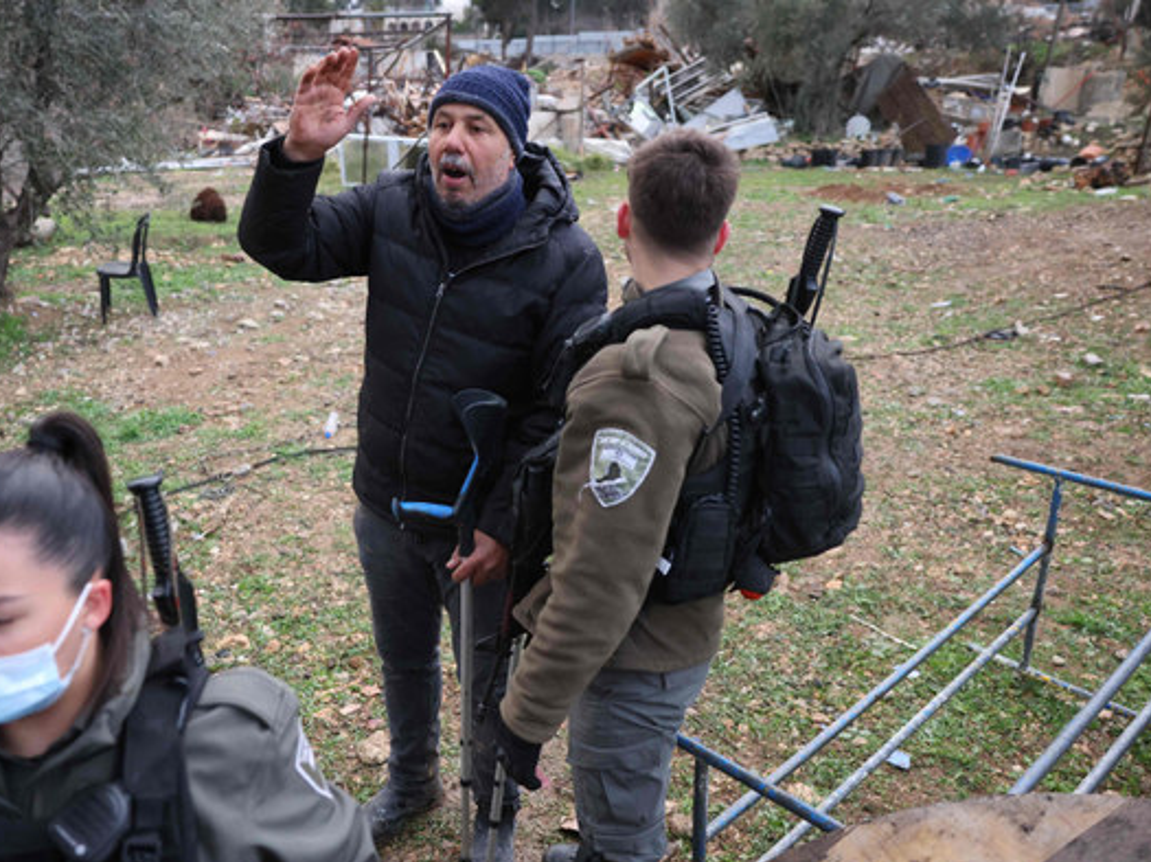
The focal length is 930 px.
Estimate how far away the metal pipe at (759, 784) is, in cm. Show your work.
Endpoints: (678, 736), (840, 828)
Physical span: about 38.3 cm
Span in pixels = sqrt((840 - 678)^2 + (828 - 736)^2) = 186 px
Depth = focal length * physical span / span in pixels = 930 * 38.3 / 186 = 191.5 cm
